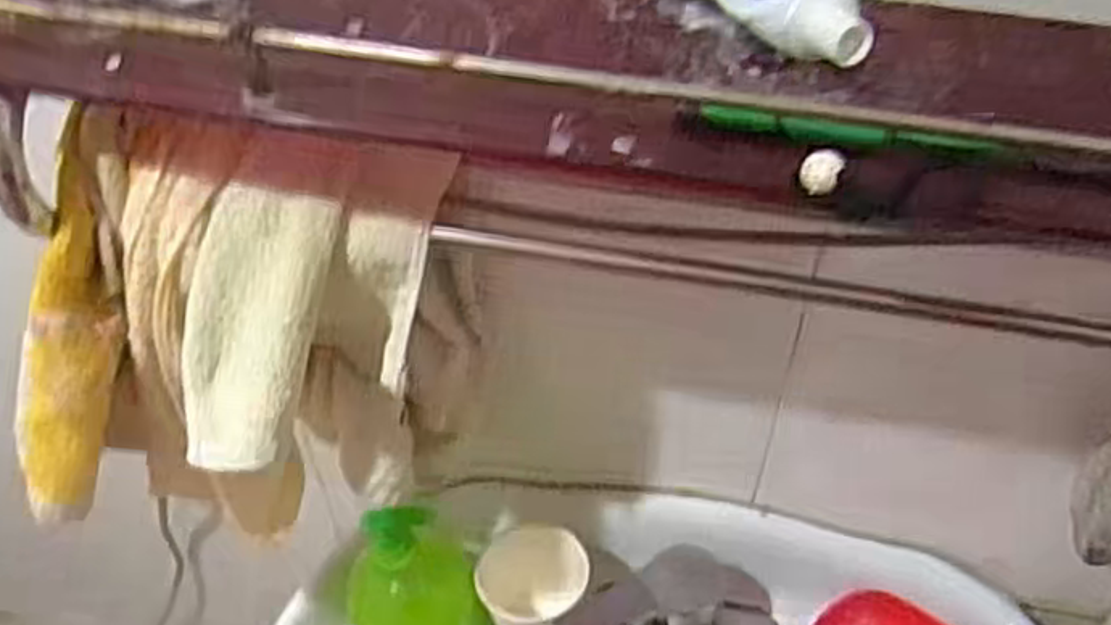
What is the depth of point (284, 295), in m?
0.45
